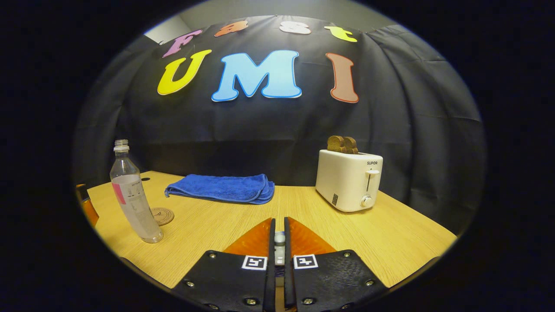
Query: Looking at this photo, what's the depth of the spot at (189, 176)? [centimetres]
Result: 25.0 centimetres
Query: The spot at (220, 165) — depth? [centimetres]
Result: 27.1 centimetres
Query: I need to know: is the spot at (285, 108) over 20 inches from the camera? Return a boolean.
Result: false
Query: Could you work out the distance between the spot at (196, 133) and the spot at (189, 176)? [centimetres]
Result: 10.6 centimetres
